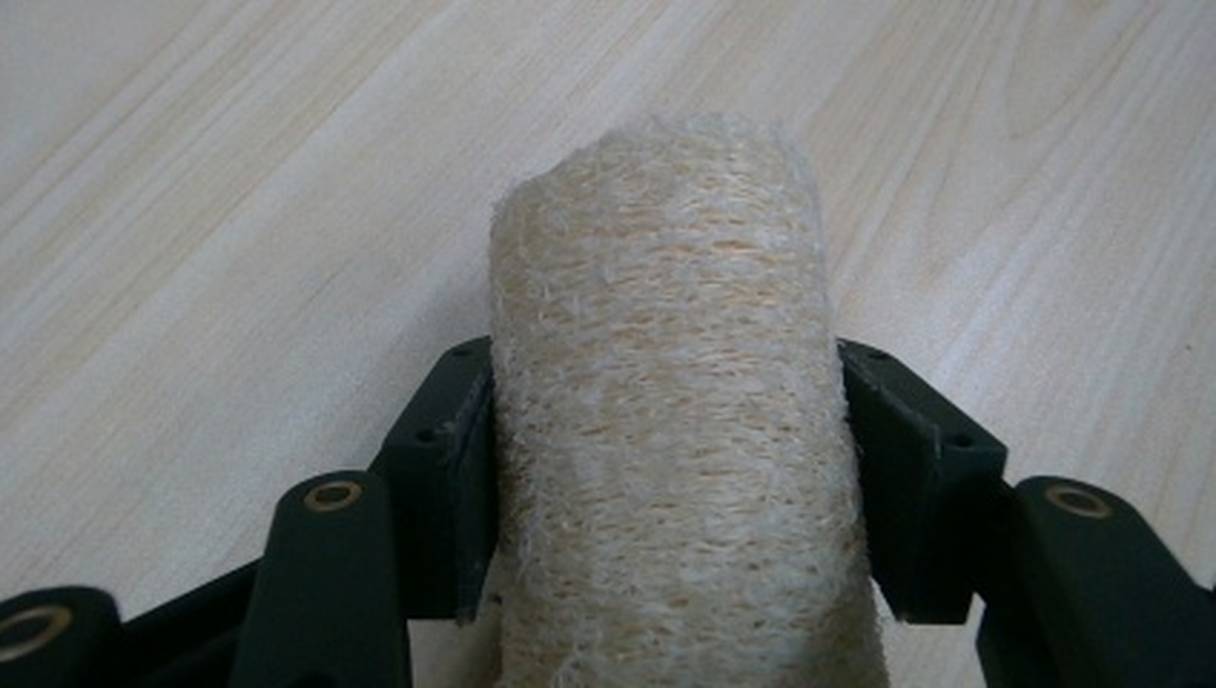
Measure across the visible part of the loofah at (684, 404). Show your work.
True size: about 4.0 cm
Endpoints: (501, 410), (842, 400)
Size in the image = sqrt((842 - 501)^2 + (410 - 400)^2) = 341 px
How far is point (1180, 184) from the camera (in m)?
0.13
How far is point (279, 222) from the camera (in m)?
0.12
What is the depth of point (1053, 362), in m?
0.12
